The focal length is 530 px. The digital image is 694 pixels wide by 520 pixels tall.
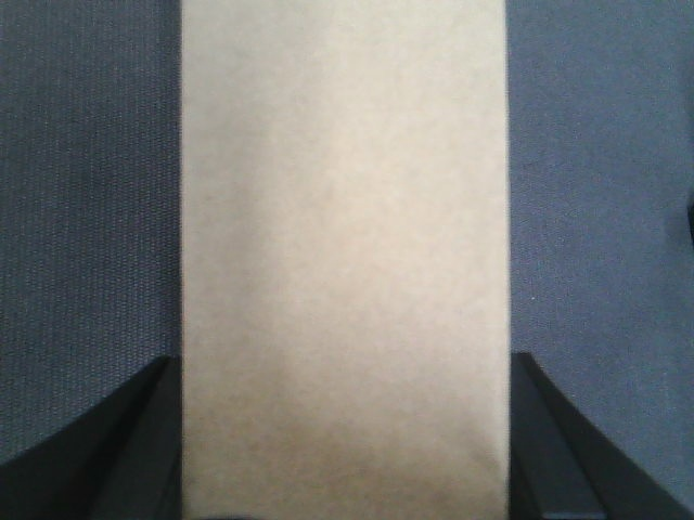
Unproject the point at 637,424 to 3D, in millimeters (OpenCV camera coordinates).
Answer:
(149, 92, 268)

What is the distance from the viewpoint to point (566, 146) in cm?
27.6

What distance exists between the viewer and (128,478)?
76 mm

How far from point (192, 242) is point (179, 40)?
14.3cm

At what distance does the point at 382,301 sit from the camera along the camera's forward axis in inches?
3.24

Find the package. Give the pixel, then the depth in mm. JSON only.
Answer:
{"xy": [344, 249], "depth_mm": 83}

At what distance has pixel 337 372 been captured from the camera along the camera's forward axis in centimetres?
8.1

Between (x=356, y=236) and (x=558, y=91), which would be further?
(x=558, y=91)

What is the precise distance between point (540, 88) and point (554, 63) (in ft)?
0.06

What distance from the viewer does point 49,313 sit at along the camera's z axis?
189mm

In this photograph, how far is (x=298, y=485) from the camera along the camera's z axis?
0.262 ft

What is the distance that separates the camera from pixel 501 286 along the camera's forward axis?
85 millimetres

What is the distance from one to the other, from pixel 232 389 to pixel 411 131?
0.159ft

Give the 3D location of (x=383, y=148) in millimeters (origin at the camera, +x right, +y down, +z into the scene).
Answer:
(8, -14, 84)

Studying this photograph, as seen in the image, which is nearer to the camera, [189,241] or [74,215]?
[189,241]

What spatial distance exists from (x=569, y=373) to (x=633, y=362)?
39 millimetres

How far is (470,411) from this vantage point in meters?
0.08

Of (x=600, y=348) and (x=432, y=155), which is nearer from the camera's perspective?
(x=432, y=155)
